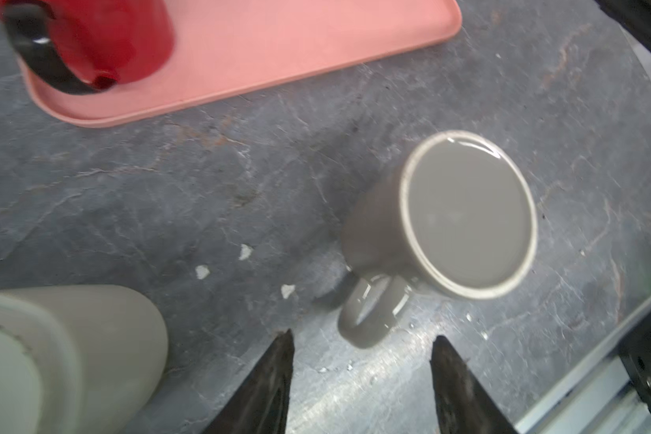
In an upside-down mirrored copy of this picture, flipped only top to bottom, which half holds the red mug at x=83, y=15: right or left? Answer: Left.
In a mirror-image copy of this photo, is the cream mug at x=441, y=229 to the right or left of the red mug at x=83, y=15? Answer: Left.
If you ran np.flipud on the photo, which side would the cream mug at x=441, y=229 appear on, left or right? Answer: Right.
